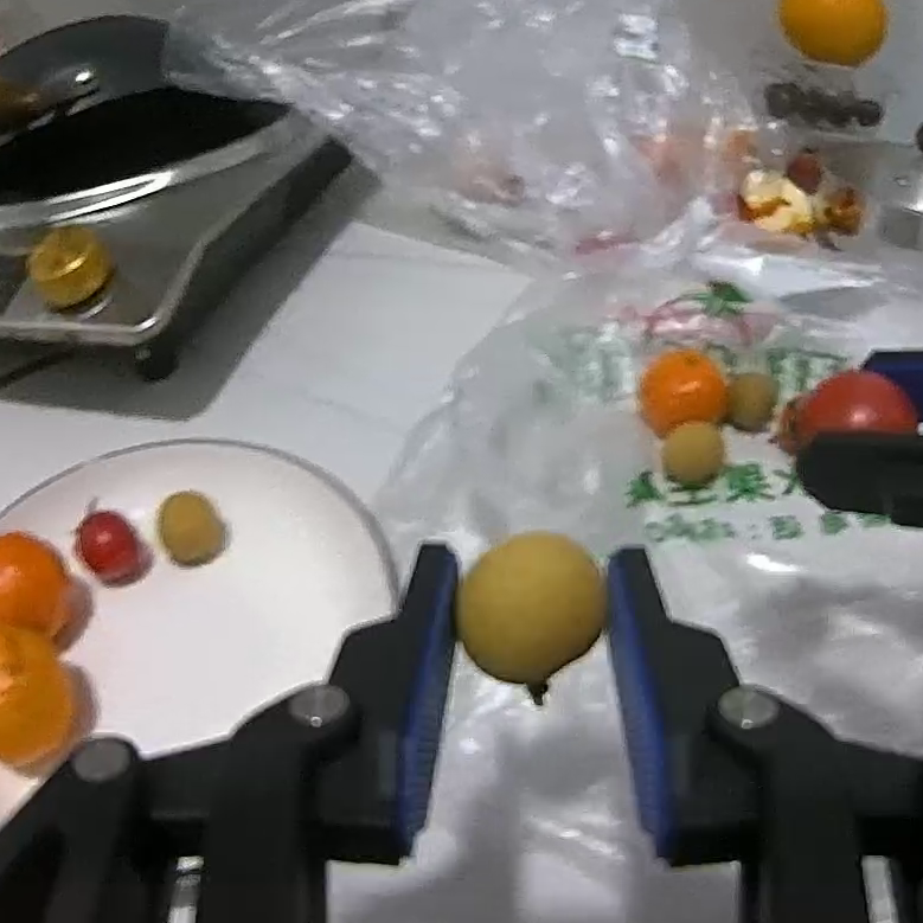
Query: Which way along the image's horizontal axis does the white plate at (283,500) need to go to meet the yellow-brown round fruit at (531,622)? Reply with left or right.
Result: right
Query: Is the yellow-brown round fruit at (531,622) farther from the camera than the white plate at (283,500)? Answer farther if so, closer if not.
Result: closer
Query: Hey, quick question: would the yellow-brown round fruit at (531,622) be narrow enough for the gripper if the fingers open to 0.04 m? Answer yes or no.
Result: yes
